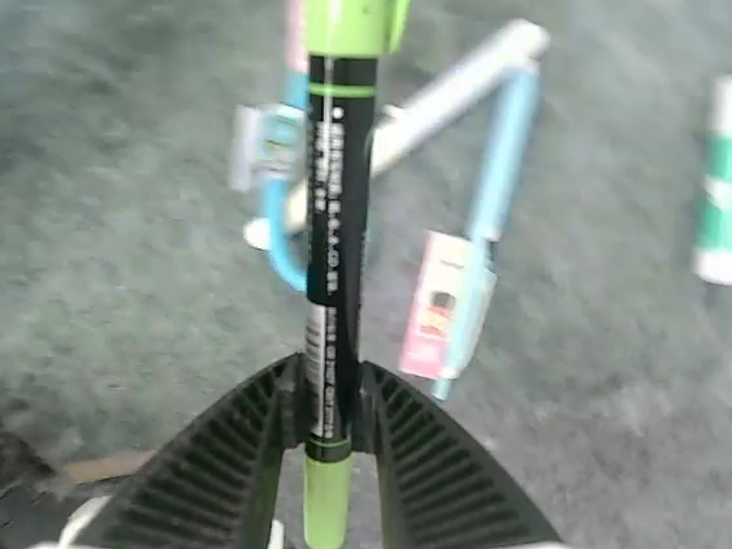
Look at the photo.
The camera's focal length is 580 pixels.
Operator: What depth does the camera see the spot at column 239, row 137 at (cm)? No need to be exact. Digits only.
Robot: 23
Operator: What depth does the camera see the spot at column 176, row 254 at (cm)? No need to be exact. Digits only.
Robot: 24
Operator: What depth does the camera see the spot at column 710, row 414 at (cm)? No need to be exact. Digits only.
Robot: 27
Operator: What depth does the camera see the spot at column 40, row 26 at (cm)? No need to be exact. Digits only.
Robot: 22
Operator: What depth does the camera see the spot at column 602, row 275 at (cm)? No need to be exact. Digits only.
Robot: 26
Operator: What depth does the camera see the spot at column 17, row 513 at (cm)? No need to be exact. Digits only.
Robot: 25
